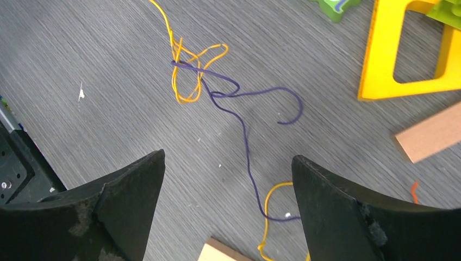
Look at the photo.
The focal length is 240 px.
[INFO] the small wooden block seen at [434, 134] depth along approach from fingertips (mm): 32
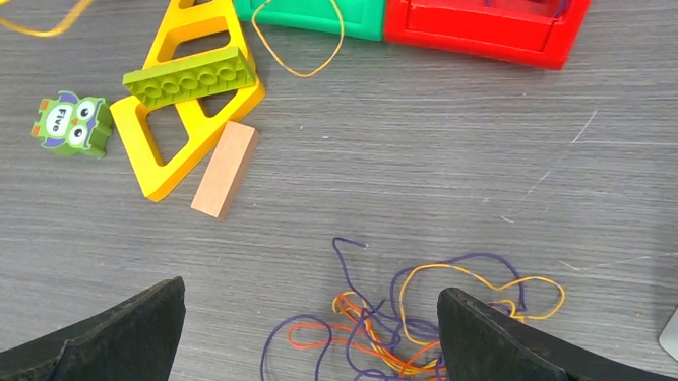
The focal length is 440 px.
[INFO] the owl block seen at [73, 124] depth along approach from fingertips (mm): 237
